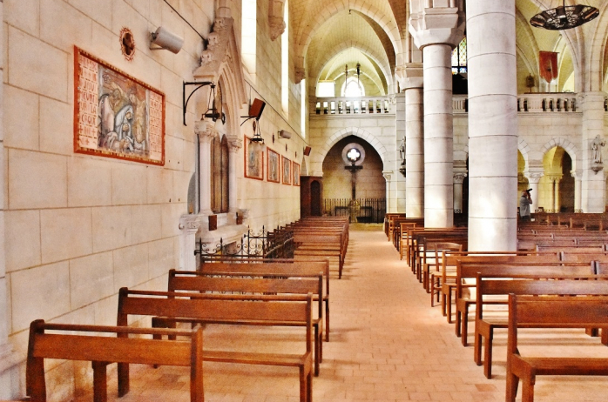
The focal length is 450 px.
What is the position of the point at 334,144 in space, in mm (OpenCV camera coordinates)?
(1701, -3134, 24744)

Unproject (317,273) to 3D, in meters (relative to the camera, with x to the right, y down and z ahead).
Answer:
(0.16, 0.85, 5.23)

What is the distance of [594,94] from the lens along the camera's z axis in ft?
60.5

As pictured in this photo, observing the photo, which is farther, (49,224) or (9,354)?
(49,224)

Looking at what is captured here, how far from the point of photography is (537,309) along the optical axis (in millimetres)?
3389

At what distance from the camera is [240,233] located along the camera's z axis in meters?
7.82

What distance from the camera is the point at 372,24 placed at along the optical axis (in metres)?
21.7

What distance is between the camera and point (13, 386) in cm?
282

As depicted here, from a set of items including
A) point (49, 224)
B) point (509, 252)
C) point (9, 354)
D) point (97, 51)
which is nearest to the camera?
point (9, 354)

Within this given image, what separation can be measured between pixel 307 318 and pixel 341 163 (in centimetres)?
2331

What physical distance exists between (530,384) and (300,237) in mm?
7325

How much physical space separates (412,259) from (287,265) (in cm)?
501

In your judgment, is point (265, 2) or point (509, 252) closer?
point (509, 252)

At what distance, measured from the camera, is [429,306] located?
6669mm

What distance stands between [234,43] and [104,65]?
3770mm

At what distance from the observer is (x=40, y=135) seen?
10.6 feet

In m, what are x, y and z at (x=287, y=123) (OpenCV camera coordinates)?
(-0.54, -2.60, 15.19)

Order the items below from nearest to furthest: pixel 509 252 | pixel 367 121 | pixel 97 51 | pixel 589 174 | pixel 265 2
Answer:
pixel 97 51 → pixel 509 252 → pixel 265 2 → pixel 589 174 → pixel 367 121

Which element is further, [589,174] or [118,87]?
[589,174]

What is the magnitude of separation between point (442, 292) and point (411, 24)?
7.73m

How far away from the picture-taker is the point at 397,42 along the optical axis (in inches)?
704

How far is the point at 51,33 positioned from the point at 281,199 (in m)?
11.2

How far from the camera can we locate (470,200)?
6995 millimetres
